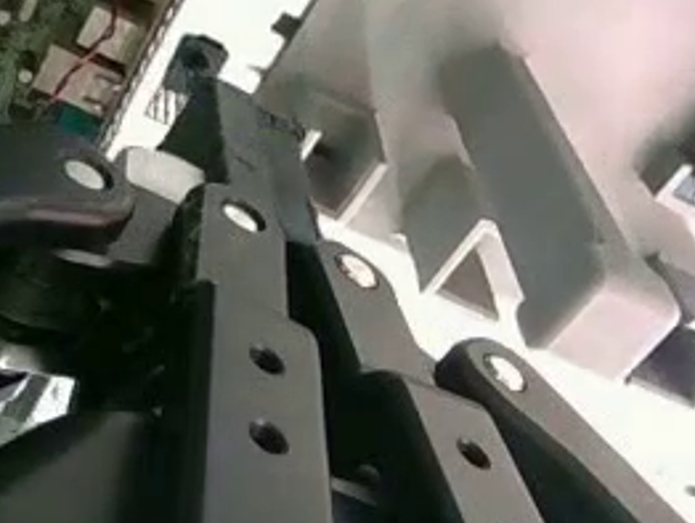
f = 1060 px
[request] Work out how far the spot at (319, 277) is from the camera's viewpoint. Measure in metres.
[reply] around 0.127m
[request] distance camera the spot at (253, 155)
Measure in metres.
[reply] around 0.149m
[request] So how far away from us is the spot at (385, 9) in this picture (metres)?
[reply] around 0.364m
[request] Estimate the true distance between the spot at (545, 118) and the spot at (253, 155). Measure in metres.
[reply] around 0.204m
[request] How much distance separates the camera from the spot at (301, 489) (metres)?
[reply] around 0.083m
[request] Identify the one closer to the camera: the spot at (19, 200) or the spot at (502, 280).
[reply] the spot at (19, 200)
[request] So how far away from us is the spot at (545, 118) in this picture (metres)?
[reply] around 0.337m
